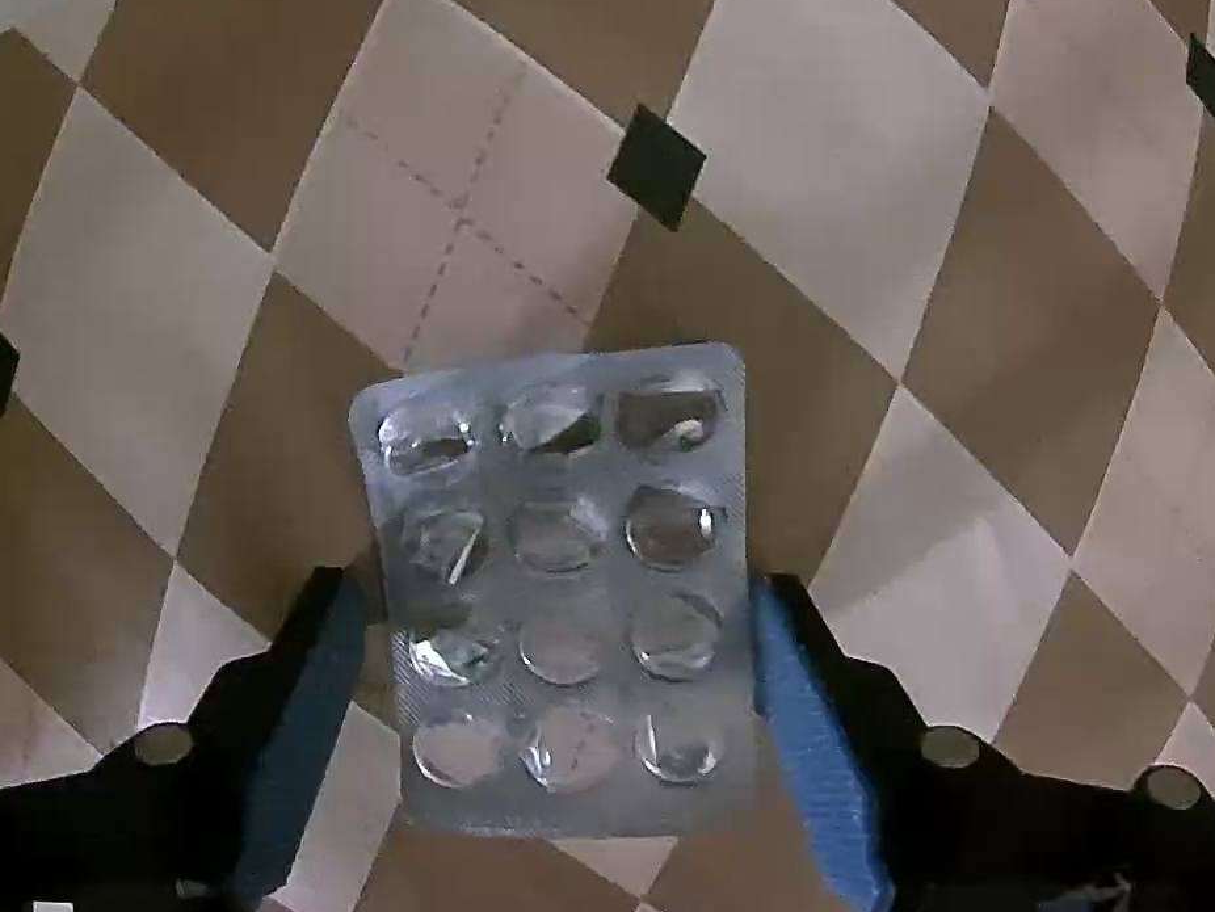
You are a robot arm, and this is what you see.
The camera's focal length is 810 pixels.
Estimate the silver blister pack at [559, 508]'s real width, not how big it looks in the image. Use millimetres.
~60 millimeters
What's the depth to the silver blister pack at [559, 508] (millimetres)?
~130 millimeters
